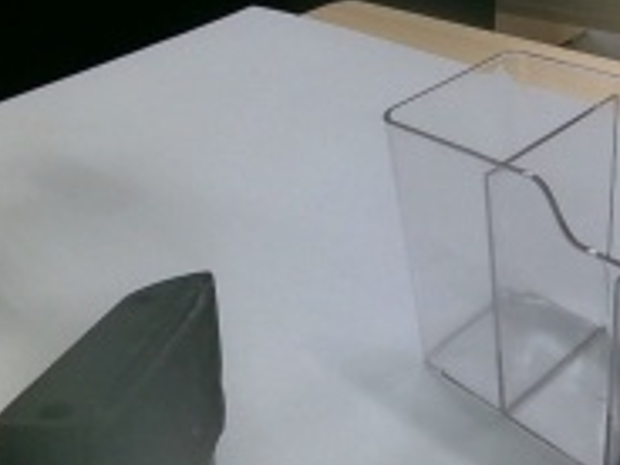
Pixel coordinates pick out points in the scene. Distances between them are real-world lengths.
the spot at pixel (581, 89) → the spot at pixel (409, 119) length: 5.5 cm
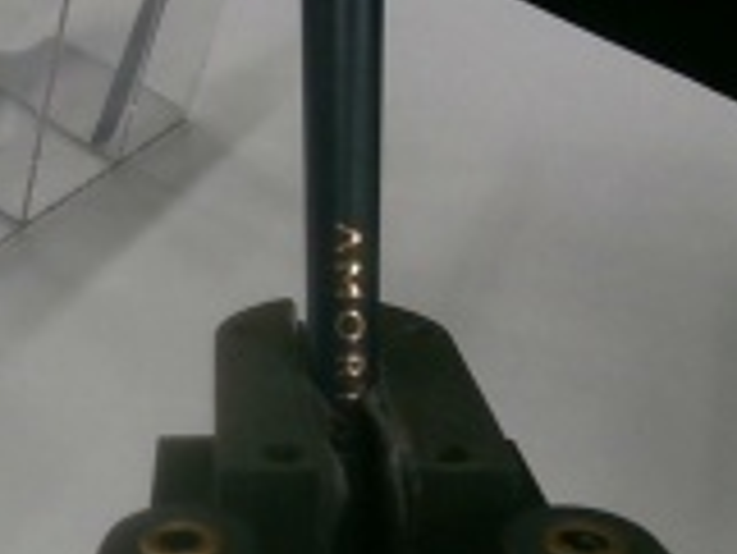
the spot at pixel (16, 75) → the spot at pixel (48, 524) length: 9.0 cm
